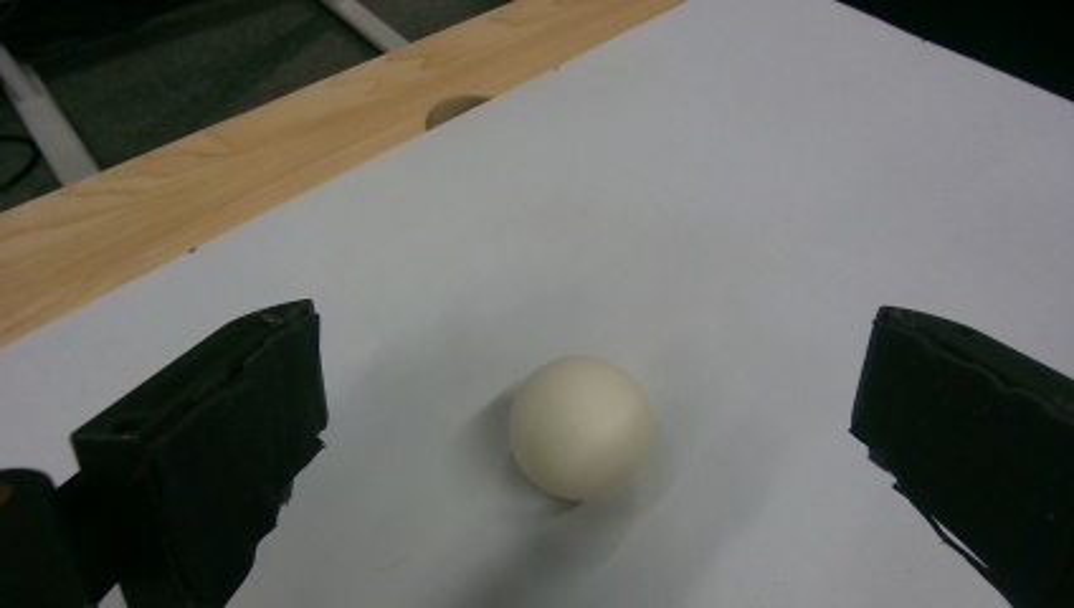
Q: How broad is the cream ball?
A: approximately 4.0 cm
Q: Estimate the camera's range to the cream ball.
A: approximately 14.1 cm
